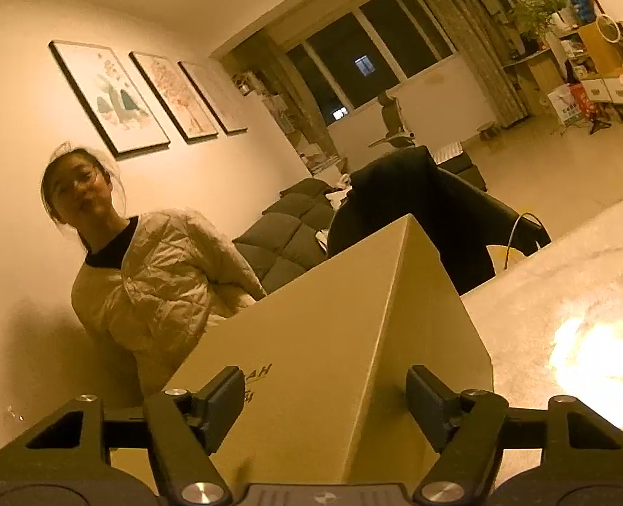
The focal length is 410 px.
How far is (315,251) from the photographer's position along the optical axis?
6.882 ft

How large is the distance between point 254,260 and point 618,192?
76.00 inches

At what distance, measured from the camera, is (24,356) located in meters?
0.821

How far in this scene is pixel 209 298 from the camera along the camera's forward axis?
0.938 m

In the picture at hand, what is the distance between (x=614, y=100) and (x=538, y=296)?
9.760 ft

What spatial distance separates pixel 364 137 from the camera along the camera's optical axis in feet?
15.217

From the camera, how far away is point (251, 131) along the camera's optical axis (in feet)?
10.868

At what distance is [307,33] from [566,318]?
190.37 inches

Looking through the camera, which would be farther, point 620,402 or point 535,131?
point 535,131

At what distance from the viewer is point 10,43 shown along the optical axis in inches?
46.83

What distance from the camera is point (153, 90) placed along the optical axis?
6.968 feet

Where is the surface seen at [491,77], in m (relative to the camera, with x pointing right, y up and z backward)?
(2.039, 2.051, -4.079)

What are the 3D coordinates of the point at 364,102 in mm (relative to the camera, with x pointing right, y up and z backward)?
(608, 1784, -4571)

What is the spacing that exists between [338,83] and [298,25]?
85.7 centimetres

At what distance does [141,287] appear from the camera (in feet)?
2.891

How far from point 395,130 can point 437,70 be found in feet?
3.202

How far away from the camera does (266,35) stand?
4.216 metres

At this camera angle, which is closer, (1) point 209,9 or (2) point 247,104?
(1) point 209,9

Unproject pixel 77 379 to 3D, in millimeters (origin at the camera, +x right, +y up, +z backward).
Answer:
(-629, -327, -927)

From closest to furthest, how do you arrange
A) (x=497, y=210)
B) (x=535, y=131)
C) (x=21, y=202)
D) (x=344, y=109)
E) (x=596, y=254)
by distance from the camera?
1. (x=596, y=254)
2. (x=497, y=210)
3. (x=21, y=202)
4. (x=535, y=131)
5. (x=344, y=109)

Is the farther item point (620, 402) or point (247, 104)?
point (247, 104)

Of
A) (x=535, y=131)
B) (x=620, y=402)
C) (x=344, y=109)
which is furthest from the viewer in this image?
(x=344, y=109)

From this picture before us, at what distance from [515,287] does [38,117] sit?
5.216 feet
